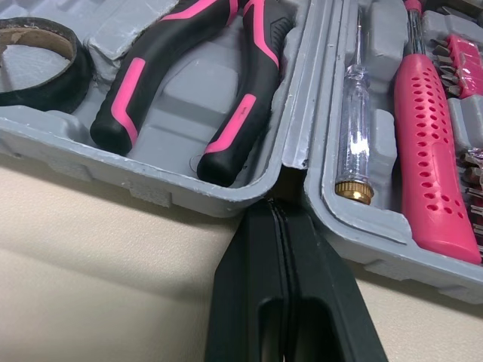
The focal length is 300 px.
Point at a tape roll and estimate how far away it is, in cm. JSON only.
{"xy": [63, 92], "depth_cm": 9.5}
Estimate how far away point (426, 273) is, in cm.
8.1
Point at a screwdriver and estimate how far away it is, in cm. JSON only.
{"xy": [433, 207], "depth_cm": 9.2}
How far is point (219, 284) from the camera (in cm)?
6.4
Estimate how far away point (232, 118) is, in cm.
9.3
